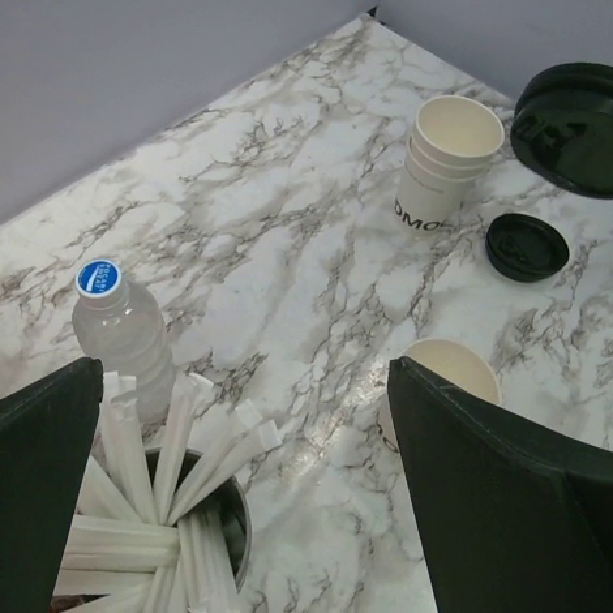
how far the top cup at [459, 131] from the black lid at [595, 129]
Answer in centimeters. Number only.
29.3
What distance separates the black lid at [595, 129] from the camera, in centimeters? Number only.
26.1
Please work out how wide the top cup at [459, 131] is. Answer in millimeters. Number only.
87
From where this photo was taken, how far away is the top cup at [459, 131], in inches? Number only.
21.1
